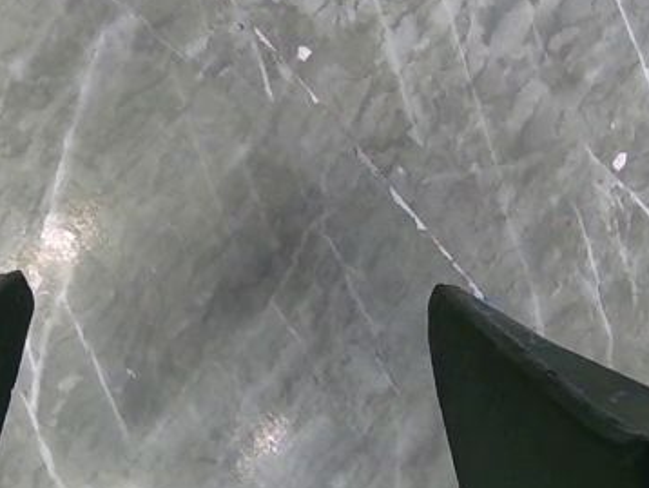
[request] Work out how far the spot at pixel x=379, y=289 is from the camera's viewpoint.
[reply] approximately 29.0 centimeters
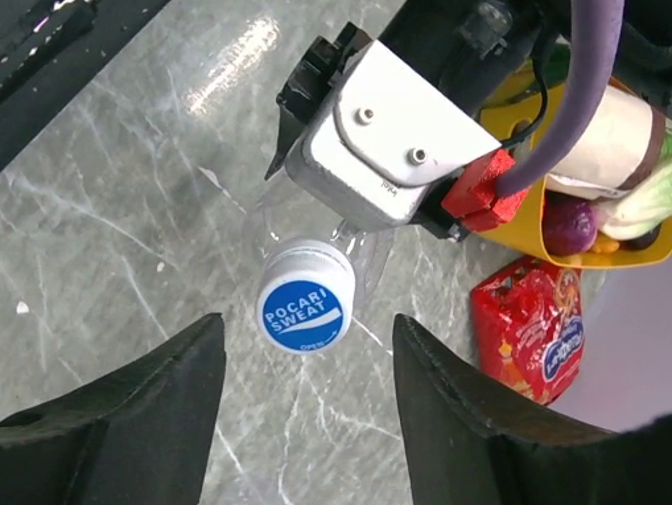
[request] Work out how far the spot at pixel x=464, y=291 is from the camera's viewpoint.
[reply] approximately 65.2 centimeters
